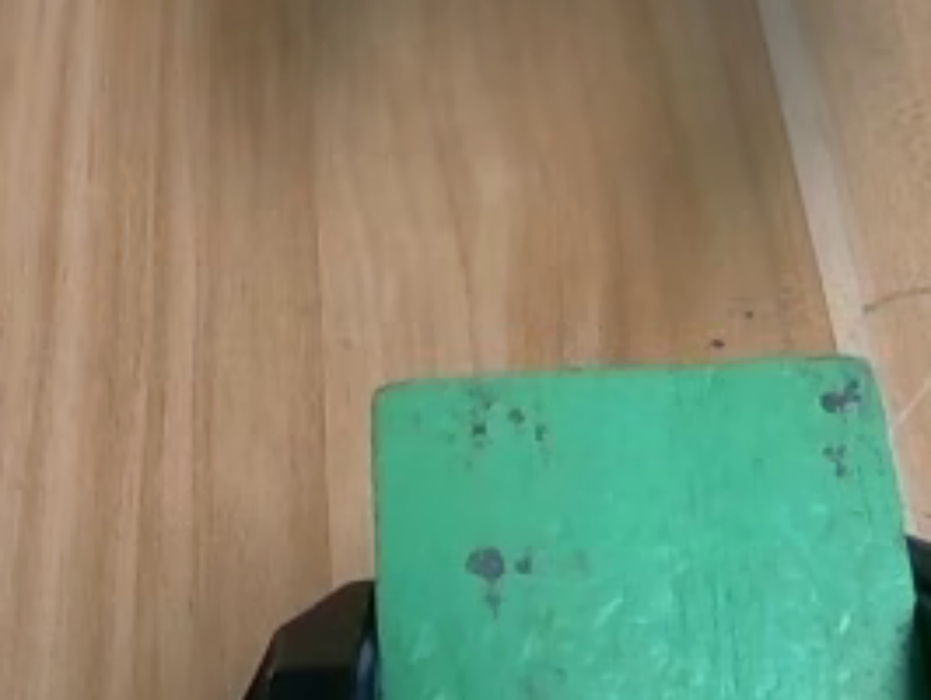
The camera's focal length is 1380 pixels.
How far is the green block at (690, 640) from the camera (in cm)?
10.4
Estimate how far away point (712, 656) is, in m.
0.10
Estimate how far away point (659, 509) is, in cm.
10.6
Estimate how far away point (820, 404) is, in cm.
10.8
